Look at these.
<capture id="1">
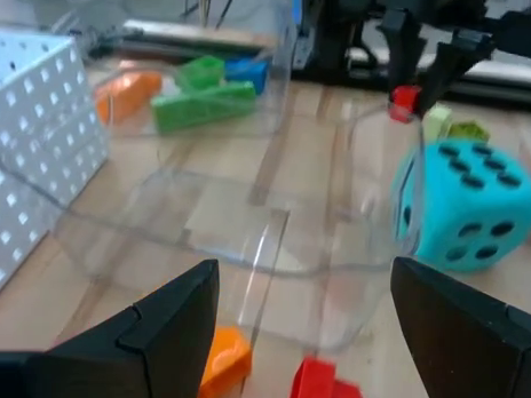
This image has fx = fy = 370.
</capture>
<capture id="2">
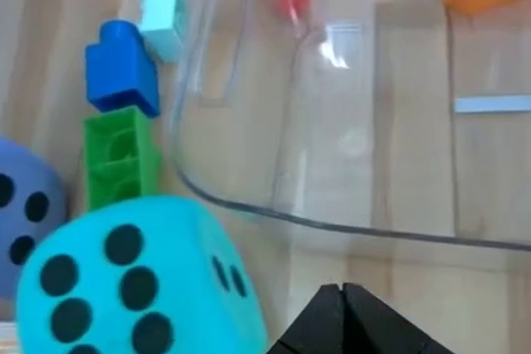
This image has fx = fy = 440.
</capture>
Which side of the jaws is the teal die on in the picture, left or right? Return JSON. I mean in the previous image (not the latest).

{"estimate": "right"}

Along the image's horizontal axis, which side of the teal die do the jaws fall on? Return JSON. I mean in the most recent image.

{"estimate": "right"}

